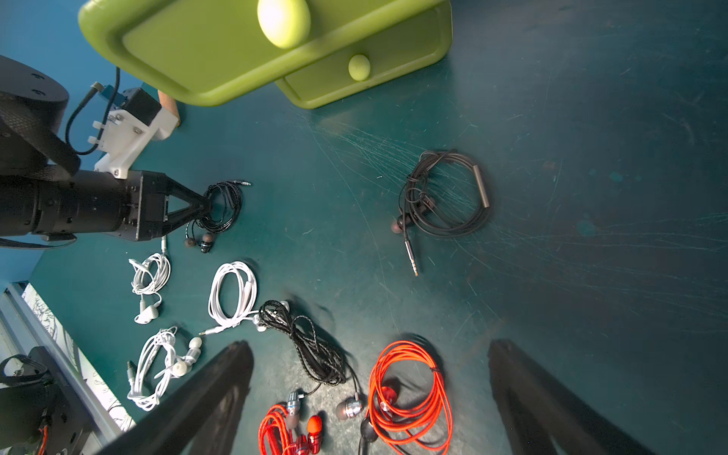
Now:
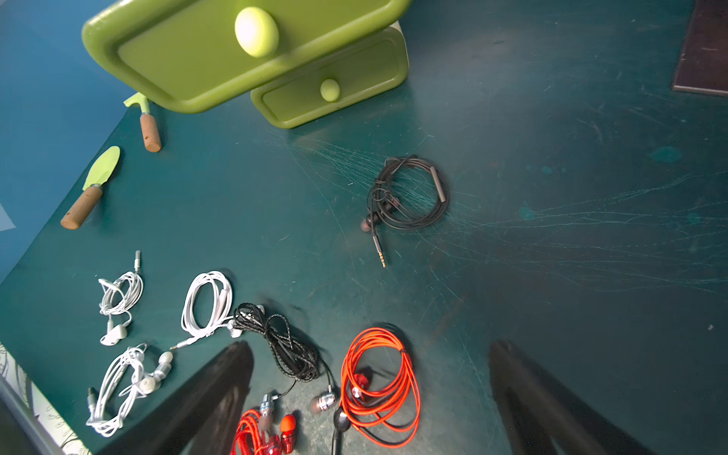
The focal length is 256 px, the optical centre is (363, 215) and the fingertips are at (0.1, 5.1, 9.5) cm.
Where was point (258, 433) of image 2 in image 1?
[285, 428]
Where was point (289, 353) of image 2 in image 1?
[315, 356]
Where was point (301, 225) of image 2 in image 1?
[326, 219]
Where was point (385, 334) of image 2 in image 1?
[416, 349]
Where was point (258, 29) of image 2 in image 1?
[287, 15]
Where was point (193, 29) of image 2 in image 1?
[207, 12]
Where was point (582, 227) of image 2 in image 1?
[656, 251]
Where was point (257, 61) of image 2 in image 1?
[284, 50]
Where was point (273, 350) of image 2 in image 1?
[299, 352]
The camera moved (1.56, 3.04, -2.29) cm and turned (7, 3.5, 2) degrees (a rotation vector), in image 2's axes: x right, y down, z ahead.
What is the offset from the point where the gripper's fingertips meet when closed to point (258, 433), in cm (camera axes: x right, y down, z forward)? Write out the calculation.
In image 1: (285, 428)
Lens distortion: small
With the camera's turn undone = (285, 428) rotated by (-7, -3.5, -2) degrees = (266, 496)
Disparity in y = 496 − 433 = 63 px
Pixels from centre = 496 − 215 = 281 px
Depth = (focal length × move down − pixels from centre × move ahead) / disparity = (256 × 3.04 − 281 × (-2.29)) / 63 = (778.24 − (-643.49)) / 63 = 1421.73 / 63 = 22.6 cm
Right of the camera ≈ -9.3 cm
Down from the camera ≈ 18.0 cm
From the fingertips = (right, down, depth) − fingertips = (-9.3, 18.0, 22.6) − (0.1, 5.1, 9.5) = (-9.4, 12.9, 13.1) cm
Would the fingertips close on that exact spot? no
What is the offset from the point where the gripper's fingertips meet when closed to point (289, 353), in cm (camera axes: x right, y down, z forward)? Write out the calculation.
In image 1: (315, 356)
Lens distortion: small
With the camera's turn undone = (315, 356) rotated by (-7, -3.5, -2) degrees = (300, 404)
Disparity in y = 404 − 353 = 51 px
Pixels from centre = 404 − 215 = 189 px
Depth = (focal length × move down − pixels from centre × move ahead) / disparity = (256 × 3.04 − 189 × (-2.29)) / 51 = (778.24 − (-432.81)) / 51 = 1211.05 / 51 = 23.7 cm
Right of the camera ≈ -6.8 cm
Down from the camera ≈ 12.0 cm
From the fingertips = (right, down, depth) − fingertips = (-6.8, 12.0, 23.7) − (0.1, 5.1, 9.5) = (-6.9, 6.9, 14.2) cm
Would the fingertips close on that exact spot? no
